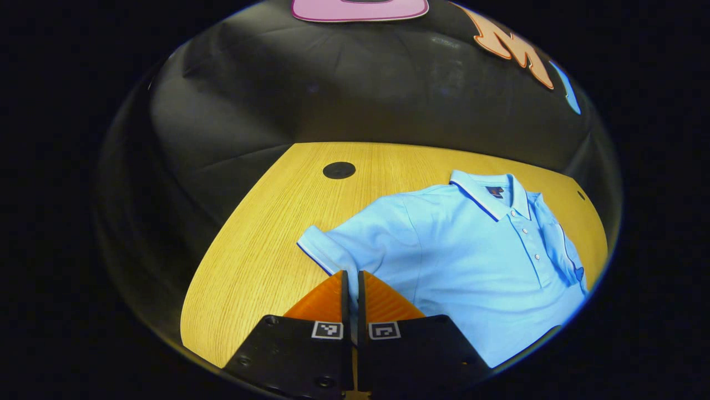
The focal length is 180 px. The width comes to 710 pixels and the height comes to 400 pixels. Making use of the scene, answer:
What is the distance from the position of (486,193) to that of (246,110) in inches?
18.88

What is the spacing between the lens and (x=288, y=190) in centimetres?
23.1

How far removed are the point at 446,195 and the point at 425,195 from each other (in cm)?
3.3

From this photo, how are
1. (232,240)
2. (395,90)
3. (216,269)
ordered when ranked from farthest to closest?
(395,90)
(232,240)
(216,269)

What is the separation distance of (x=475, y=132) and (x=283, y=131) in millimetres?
421

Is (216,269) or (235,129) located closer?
(216,269)

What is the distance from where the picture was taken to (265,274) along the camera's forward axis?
139 mm

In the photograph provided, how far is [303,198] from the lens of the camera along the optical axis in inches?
8.62

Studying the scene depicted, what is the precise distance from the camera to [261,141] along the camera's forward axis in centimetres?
32.9

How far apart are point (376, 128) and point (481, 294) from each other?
0.348m

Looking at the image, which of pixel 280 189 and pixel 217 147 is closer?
pixel 280 189

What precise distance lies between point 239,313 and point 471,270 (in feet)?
0.734

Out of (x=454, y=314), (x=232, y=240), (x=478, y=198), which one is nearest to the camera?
(x=454, y=314)

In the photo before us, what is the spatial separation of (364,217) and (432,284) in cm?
10.4

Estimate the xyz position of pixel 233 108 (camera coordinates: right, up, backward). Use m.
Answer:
(-0.263, 0.236, -0.263)

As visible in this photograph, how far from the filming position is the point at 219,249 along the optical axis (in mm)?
155

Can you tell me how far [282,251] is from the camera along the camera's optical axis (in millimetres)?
159

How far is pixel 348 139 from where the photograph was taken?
345 millimetres

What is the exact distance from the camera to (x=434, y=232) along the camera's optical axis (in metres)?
0.176

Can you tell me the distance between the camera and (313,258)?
148 millimetres

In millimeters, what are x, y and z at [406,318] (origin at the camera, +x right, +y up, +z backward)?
(28, -71, -75)

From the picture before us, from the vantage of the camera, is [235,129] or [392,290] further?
[235,129]

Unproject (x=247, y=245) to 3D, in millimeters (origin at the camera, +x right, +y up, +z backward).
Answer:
(-117, -50, -163)
